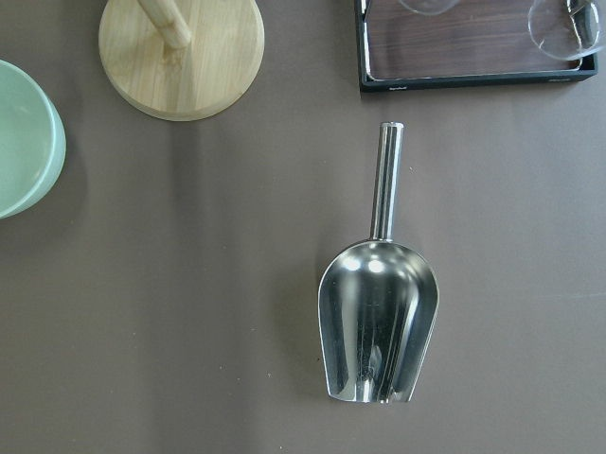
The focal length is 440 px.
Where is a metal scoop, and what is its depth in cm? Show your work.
Position in the image: (377, 295)
Edges: (330, 262), (426, 262)
Size in the image = 426 - 330 = 96 px
Actual size: about 7.6 cm
Depth = focal length * actual size / size in the image = 440 * 7.6 / 96 = 34.8 cm
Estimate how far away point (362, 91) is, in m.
0.402
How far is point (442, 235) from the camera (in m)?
0.394
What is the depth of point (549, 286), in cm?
39.2
